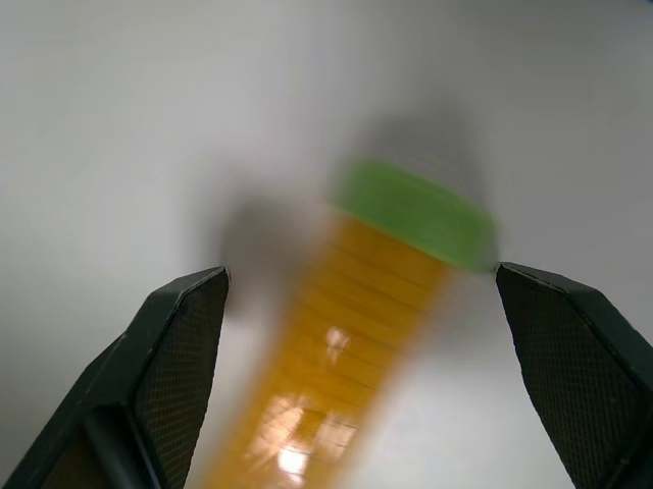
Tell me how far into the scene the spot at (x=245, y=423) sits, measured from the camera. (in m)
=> I'd estimate 0.098 m.
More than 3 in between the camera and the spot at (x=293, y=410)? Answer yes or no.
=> Yes
